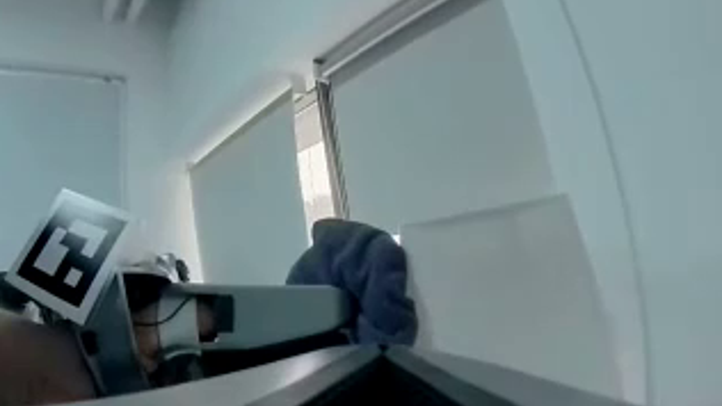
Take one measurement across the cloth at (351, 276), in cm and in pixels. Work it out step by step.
Real size ≈ 8.1 cm
Edge pixels: (305, 251), (417, 313)
Apparent size = sqrt((417 - 305)^2 + (313 - 251)^2) = 128 px
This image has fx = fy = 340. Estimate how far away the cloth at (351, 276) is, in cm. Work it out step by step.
Depth = focal length * real size / apparent size = 340 * 8.1 / 128 = 21.5 cm
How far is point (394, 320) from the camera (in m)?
0.20
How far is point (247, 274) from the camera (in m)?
1.52
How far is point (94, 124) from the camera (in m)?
1.69
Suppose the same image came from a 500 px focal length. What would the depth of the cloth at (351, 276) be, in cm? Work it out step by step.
Depth = focal length * real size / apparent size = 500 * 8.1 / 128 = 31.6 cm
